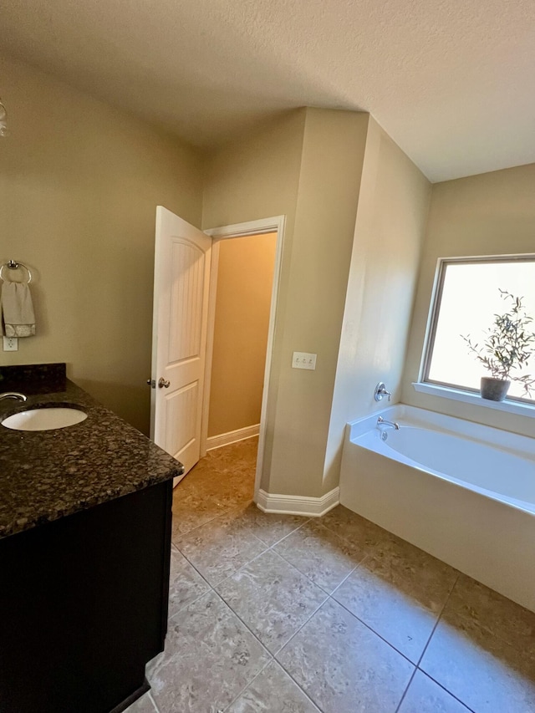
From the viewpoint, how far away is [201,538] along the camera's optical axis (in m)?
1.86

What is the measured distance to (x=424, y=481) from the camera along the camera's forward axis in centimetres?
189

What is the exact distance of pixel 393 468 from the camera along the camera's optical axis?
202 centimetres

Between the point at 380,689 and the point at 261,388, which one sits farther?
the point at 261,388

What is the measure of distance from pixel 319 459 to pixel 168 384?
3.76 feet

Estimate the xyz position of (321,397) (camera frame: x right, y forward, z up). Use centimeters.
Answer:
(36, 203, -27)

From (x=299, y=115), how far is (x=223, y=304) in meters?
1.50

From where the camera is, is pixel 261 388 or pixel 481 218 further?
pixel 261 388

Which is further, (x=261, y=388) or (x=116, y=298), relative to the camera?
(x=261, y=388)

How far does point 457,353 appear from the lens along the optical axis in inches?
107

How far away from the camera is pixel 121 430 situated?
47.9 inches

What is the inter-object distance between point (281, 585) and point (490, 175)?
321 centimetres

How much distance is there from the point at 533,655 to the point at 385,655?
26.7 inches

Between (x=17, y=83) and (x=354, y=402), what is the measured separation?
2709mm

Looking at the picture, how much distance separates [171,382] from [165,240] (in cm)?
92

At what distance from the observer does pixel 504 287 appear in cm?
247

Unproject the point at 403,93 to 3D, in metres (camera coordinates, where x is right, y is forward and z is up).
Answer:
(0.71, 1.60, 1.38)

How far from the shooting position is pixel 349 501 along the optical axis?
7.39ft

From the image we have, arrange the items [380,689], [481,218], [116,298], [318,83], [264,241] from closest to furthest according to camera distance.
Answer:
[380,689] < [318,83] < [116,298] < [481,218] < [264,241]

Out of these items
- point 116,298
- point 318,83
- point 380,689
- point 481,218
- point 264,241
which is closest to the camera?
point 380,689

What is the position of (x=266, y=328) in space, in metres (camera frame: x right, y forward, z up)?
(-0.01, 3.32, 0.30)

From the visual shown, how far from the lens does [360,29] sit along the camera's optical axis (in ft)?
4.11

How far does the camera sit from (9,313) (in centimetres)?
161
